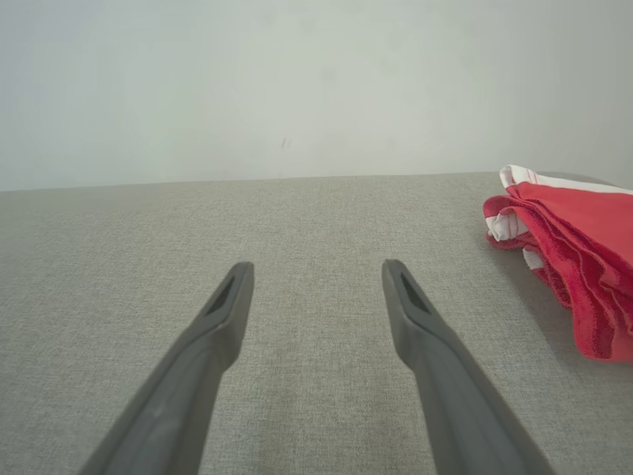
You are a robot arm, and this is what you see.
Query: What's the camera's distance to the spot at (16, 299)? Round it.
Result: around 24 cm
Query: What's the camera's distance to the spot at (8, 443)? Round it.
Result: around 16 cm
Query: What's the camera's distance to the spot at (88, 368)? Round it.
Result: around 19 cm
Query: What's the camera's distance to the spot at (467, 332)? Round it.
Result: around 19 cm
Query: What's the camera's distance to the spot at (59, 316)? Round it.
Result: around 22 cm
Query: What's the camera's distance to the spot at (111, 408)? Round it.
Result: around 17 cm
